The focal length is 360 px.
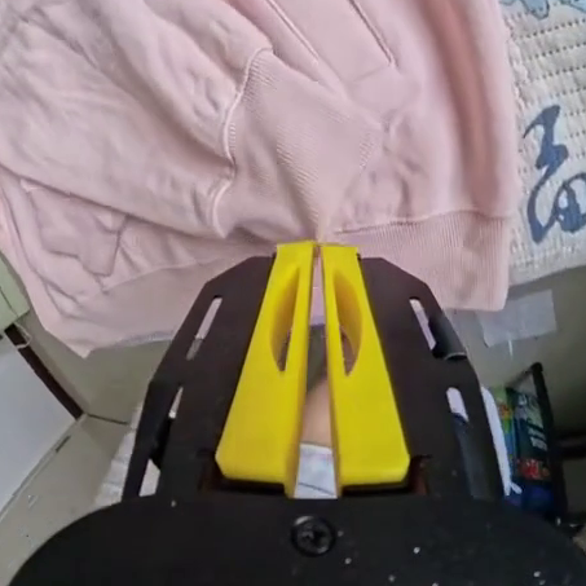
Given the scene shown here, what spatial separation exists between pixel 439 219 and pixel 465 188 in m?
0.032

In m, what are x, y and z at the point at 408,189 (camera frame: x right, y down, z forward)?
(0.089, -0.079, 0.263)

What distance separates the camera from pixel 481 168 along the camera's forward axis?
0.232 meters

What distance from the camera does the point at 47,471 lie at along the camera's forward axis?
2.559 metres

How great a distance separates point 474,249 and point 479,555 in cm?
26.7

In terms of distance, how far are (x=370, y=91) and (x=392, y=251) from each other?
0.130 m

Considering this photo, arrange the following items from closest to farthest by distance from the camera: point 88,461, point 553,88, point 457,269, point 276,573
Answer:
point 276,573 → point 553,88 → point 457,269 → point 88,461

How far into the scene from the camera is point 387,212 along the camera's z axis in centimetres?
27.8

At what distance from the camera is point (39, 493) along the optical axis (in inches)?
93.24

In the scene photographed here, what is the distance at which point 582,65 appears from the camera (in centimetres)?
17.6

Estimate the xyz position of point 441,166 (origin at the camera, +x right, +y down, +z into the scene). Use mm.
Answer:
(111, -94, 247)

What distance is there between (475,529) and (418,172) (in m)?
0.253

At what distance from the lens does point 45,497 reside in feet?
7.639

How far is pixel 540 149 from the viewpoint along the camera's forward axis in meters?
0.223

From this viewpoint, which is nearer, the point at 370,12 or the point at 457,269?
the point at 370,12

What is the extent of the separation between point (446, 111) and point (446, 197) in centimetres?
6.5

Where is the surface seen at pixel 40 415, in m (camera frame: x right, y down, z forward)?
(-2.179, 1.089, 2.651)

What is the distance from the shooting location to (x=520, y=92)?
210mm

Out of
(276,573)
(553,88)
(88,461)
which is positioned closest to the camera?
(276,573)

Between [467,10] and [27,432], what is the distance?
361.8cm

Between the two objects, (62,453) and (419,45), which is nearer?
(419,45)

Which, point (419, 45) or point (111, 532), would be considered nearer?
point (111, 532)

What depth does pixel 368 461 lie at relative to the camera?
0.206ft
